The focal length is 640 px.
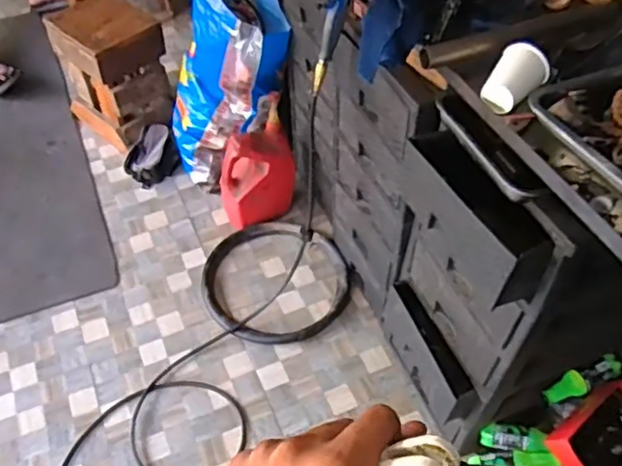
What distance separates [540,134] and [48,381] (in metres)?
1.304

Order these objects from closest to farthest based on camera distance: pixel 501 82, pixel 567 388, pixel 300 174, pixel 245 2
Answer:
pixel 501 82 → pixel 567 388 → pixel 245 2 → pixel 300 174

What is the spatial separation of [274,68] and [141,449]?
1.064 meters

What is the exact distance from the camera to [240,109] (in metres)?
1.854

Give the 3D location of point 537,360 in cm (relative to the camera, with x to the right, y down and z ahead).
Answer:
(41.9, 23.7, 118.8)

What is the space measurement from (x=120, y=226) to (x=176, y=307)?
0.350 meters

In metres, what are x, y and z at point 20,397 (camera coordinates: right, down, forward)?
(-0.723, 0.409, 1.555)

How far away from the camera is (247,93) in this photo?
181.3 cm

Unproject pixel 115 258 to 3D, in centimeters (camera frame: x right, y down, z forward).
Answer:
(-56.5, 7.3, 182.4)

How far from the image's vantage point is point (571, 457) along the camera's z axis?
122.4cm

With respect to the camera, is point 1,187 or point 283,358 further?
point 1,187

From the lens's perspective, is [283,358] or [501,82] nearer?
[501,82]

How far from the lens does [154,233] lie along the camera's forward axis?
189.8cm

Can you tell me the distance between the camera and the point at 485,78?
0.963 metres

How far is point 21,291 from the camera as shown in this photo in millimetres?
1754

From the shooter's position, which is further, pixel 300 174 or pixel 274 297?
pixel 300 174

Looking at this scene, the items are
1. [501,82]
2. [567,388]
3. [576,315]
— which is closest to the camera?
[501,82]

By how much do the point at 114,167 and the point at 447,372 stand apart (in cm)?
128.8

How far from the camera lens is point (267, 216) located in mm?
1887

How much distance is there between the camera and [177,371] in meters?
1.581

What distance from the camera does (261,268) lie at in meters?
1.775

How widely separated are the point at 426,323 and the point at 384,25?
66.7 centimetres

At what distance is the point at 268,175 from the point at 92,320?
0.623 m
